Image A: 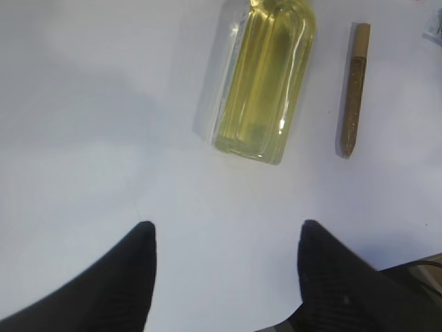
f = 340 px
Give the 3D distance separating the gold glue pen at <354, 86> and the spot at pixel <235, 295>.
The vector from the gold glue pen at <354, 86> to the spot at pixel <235, 295> has a length of 0.237 m.
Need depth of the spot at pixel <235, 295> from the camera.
The range from the camera to the spot at pixel <235, 295> is 0.345 m.
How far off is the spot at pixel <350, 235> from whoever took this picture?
By my estimate, the spot at pixel <350, 235> is 0.351 m from the camera.
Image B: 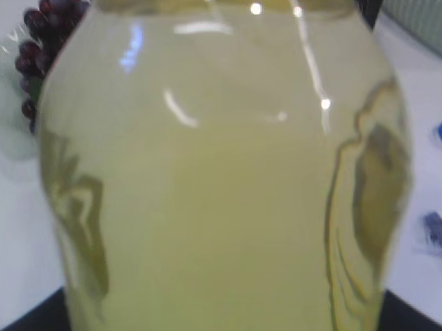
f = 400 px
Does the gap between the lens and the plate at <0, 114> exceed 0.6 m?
No.
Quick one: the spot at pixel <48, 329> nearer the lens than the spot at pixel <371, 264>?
Yes.
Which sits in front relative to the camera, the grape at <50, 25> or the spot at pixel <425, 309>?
Of the grape at <50, 25> and the spot at pixel <425, 309>, the camera is closer to the spot at pixel <425, 309>.
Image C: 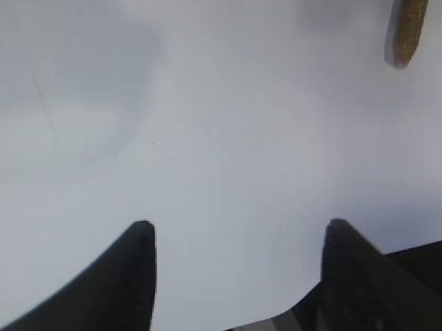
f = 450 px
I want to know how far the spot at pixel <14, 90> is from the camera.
The distance from the camera to the spot at pixel <14, 90> is 0.255 m.
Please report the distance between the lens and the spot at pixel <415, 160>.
From the lens, the spot at pixel <415, 160> is about 0.294 m away.
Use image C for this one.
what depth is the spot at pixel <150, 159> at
The estimated depth of the spot at pixel <150, 159> from the camera is 0.273 m.
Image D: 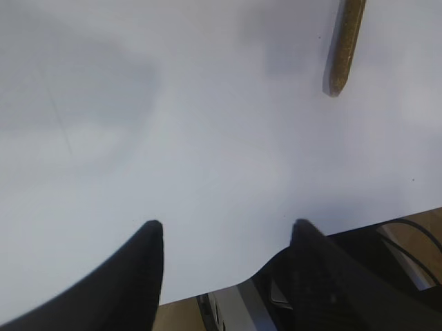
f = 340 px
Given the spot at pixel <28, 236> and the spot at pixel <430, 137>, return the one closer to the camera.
Out of the spot at pixel <28, 236> and the spot at pixel <430, 137>, closest to the camera is the spot at pixel <28, 236>.
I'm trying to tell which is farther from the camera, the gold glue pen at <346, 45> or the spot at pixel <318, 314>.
Between the gold glue pen at <346, 45> and the spot at pixel <318, 314>, the object deeper in the scene is the gold glue pen at <346, 45>.
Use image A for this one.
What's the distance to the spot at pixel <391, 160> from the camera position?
The distance between the camera and the spot at pixel <391, 160> comes out to 0.349 m.
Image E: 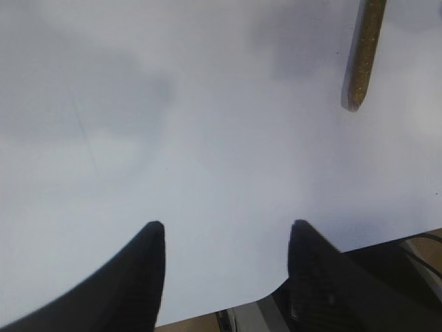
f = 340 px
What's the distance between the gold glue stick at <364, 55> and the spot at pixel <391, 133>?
The Euclidean distance from the gold glue stick at <364, 55> to the spot at pixel <391, 133> measures 0.071 m.
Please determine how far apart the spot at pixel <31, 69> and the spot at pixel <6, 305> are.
The spot at pixel <6, 305> lies at a distance from the spot at pixel <31, 69> of about 0.190 m.
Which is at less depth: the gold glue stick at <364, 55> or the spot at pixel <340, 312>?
Looking at the gold glue stick at <364, 55> and the spot at pixel <340, 312>, what sits nearer the lens is the spot at pixel <340, 312>.
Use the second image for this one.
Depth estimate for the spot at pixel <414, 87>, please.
The spot at pixel <414, 87> lies at roughly 0.443 m from the camera.
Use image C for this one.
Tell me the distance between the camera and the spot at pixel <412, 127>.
The depth of the spot at pixel <412, 127> is 0.288 m.
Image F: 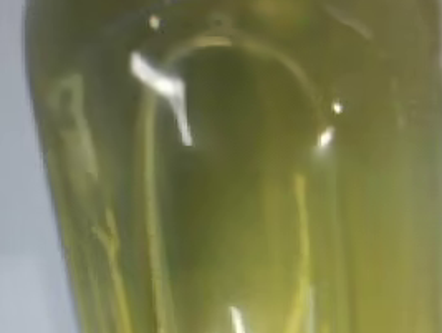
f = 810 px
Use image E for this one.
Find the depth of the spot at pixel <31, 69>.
The distance between the camera and the spot at pixel <31, 69> comes out to 0.249 m.
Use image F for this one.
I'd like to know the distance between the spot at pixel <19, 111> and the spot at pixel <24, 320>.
A string stretched from the spot at pixel <19, 111> to the spot at pixel <24, 320> would measure 0.048 m.
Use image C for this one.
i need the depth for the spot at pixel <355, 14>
The spot at pixel <355, 14> is at a depth of 0.265 m.
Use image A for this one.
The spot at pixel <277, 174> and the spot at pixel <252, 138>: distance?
Straight-line distance, the spot at pixel <277, 174> to the spot at pixel <252, 138>: 0.061 m.
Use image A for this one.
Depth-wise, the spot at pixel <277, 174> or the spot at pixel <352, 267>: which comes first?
In the depth comparison of the spot at pixel <277, 174> and the spot at pixel <352, 267>, the closer one is the spot at pixel <352, 267>.
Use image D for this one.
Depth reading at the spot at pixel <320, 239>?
From the lens, the spot at pixel <320, 239> is about 0.102 m away.
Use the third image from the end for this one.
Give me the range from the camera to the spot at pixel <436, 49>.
Measured from the camera, the spot at pixel <436, 49> is 0.290 m away.
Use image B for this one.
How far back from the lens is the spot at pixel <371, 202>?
The distance between the camera and the spot at pixel <371, 202> comes out to 0.358 m.
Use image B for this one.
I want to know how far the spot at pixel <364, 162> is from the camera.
The depth at the spot at pixel <364, 162> is 0.377 m.
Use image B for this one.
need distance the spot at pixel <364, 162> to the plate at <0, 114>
Going straight from the spot at pixel <364, 162> to the plate at <0, 114> covers 0.334 m.
